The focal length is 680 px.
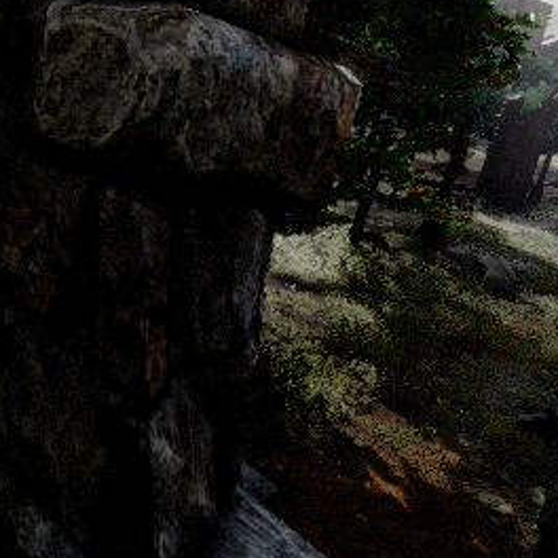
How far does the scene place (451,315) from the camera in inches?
677

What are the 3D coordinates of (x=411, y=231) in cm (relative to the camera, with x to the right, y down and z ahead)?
(485, -197, 2796)

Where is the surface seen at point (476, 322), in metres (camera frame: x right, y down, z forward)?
(4.53, 0.94, 17.92)

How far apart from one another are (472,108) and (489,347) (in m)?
37.3

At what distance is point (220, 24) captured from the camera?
63.2 inches

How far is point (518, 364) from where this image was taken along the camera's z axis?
1569 centimetres

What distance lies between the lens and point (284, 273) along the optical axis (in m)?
17.1

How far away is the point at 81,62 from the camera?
5.54ft

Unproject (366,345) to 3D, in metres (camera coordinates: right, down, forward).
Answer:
(1.54, 1.22, 13.92)

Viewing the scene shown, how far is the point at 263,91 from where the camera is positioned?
5.69ft

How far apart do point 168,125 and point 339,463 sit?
7.97 meters

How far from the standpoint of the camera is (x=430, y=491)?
9.43 m

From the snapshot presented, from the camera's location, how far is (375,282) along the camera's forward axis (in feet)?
58.7

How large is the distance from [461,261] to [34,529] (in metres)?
24.0

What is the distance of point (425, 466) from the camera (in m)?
10.0

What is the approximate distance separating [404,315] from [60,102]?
15151 mm

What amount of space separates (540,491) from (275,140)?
32.3ft

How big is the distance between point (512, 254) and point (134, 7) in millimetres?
27689
